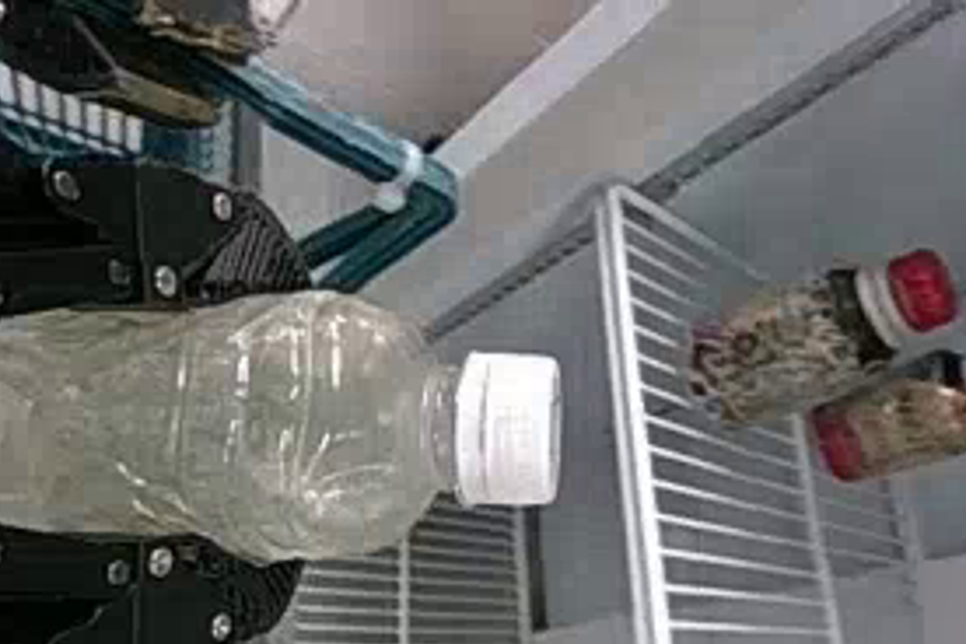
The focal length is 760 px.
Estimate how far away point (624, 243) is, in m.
0.41
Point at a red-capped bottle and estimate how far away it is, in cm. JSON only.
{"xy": [799, 344], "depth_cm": 36.5}
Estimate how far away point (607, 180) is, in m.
0.43
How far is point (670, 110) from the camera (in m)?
0.38
